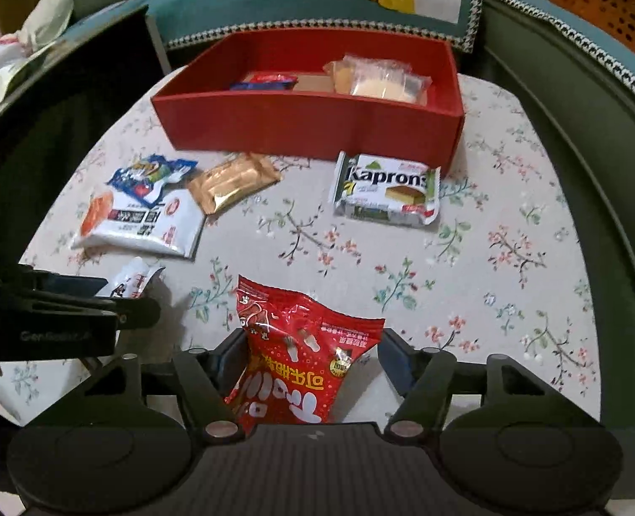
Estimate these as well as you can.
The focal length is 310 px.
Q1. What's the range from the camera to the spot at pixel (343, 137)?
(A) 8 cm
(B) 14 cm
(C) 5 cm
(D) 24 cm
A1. (D)

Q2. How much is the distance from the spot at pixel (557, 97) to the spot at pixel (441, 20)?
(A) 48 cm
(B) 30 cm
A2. (B)

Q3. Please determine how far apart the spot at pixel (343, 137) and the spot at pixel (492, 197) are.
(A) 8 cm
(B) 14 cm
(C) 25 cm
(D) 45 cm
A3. (B)

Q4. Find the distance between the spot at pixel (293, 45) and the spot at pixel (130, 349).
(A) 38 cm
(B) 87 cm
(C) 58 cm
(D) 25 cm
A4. (A)

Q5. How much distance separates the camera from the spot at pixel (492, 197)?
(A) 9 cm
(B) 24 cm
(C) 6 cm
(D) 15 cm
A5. (B)

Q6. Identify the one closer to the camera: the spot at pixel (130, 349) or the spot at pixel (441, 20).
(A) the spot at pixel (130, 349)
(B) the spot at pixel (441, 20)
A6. (A)

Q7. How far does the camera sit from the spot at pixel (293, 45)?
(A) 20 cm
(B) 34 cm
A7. (B)

